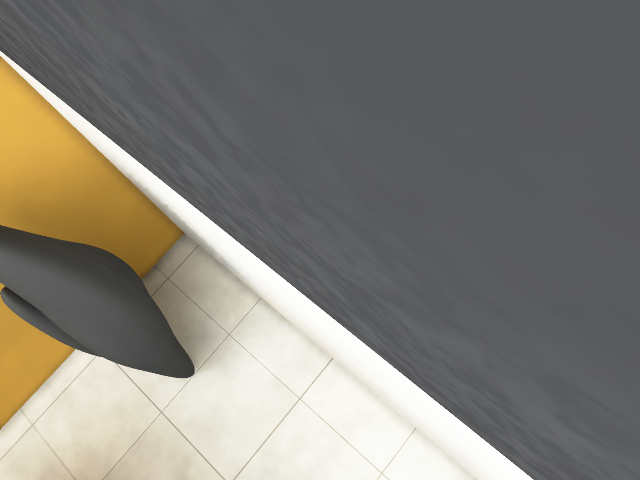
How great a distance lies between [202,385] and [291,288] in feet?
4.469

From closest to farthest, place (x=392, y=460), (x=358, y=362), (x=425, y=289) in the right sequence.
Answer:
(x=425, y=289) → (x=358, y=362) → (x=392, y=460)

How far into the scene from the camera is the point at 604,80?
8.6 cm

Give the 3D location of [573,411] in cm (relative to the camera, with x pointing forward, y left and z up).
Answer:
(25.7, -12.5, -8.5)

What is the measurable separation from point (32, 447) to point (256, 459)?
0.948 meters

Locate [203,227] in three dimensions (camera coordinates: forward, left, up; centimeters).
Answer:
(120.8, 27.0, 2.9)

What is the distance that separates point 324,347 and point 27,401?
133.9 cm

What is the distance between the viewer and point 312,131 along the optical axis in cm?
19.8

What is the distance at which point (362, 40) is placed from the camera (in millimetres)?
126

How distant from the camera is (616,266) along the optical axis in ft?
0.420

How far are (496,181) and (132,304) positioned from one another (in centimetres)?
142.0

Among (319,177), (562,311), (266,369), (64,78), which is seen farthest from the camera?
(266,369)

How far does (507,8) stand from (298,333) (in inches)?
81.21

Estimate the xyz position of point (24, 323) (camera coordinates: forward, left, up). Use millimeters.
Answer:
(1935, 1098, -310)

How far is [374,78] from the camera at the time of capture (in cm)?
13.6

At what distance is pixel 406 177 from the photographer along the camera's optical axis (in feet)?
0.564

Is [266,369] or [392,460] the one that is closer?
[392,460]

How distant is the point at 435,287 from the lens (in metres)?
0.251

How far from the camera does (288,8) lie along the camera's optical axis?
5.43 inches

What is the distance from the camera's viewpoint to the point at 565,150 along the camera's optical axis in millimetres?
107

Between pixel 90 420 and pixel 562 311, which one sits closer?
pixel 562 311

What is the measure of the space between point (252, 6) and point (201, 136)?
206 millimetres
